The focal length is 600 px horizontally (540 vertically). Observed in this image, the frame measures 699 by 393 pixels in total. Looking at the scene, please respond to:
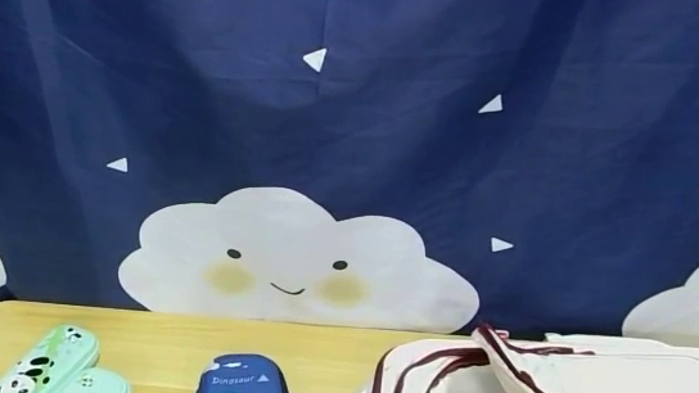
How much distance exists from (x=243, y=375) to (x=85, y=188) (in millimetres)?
303

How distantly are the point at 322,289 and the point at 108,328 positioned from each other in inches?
11.89

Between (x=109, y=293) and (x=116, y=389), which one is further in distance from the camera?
(x=109, y=293)

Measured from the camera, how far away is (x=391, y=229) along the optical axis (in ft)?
2.289

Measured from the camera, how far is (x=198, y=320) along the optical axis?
32.03 inches

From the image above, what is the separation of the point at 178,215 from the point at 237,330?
0.219 meters

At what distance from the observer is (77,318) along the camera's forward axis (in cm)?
78.2

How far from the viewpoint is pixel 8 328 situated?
740 mm

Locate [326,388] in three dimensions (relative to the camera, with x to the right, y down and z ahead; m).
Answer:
(-0.027, 0.249, 0.701)

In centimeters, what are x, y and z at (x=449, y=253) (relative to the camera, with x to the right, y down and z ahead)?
(11.4, 7.4, 73.5)

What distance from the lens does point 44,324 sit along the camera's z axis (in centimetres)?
75.7

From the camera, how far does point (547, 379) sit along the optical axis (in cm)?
67.3

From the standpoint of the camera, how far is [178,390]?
0.692 m

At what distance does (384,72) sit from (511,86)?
117mm

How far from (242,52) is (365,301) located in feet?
1.312

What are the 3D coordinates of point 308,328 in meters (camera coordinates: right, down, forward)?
(-0.056, 0.203, 0.827)

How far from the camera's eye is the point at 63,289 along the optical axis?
0.794 m

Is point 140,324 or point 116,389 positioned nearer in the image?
point 116,389

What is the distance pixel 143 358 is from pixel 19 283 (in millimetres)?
231

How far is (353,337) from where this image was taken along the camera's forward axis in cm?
82.0
